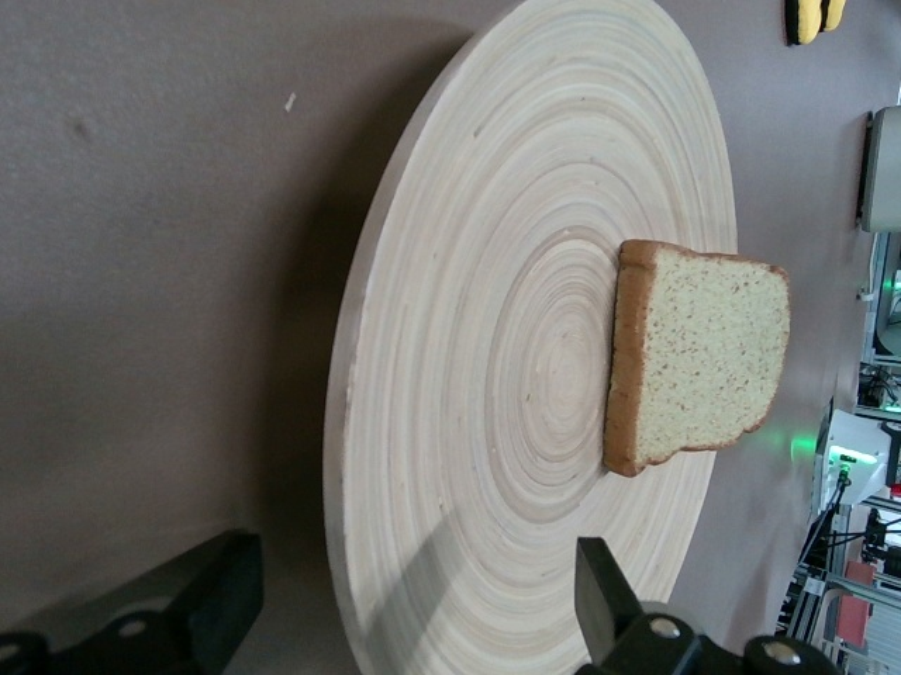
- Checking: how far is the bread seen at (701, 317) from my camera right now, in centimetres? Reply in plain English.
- I'd estimate 28.1 cm.
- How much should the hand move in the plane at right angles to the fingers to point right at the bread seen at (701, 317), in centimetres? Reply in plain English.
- Correction is 13.8 cm to the right and 6.5 cm up.
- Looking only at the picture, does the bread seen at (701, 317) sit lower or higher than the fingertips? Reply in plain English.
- In the picture, the bread seen at (701, 317) appears higher than the fingertips.
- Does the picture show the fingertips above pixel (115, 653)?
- Yes.
